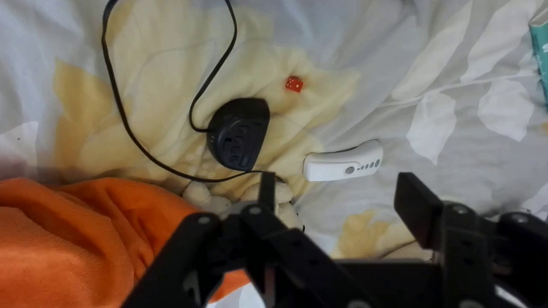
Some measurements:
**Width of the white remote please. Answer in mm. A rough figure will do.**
46 millimeters.

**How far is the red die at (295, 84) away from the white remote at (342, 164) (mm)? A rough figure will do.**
157 millimeters.

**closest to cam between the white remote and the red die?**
The red die.

